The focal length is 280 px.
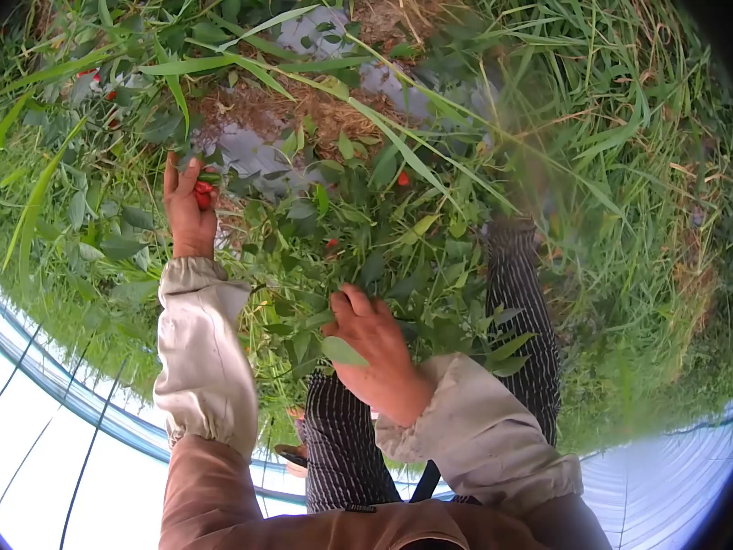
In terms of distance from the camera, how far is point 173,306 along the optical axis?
0.271 meters

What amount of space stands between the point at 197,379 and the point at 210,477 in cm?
13.2

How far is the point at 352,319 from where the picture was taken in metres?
0.306

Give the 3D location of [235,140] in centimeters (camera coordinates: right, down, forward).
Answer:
(-28.1, -29.6, 51.8)

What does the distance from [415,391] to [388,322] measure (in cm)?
8.2

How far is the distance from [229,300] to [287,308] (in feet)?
0.286

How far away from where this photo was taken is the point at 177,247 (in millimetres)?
314

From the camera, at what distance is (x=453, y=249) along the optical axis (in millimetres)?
335

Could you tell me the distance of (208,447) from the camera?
201 mm

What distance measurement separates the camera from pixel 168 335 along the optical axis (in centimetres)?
27.9

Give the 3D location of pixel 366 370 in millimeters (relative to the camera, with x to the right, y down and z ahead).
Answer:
(1, 96, 273)

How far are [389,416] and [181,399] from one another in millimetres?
226

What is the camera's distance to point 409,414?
25.0cm

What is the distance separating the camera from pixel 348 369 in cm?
27.9

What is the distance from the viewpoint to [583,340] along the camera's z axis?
0.647 metres

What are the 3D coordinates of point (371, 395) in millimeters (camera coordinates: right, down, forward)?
(6, 121, 266)

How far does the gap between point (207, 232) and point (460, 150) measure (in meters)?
0.430
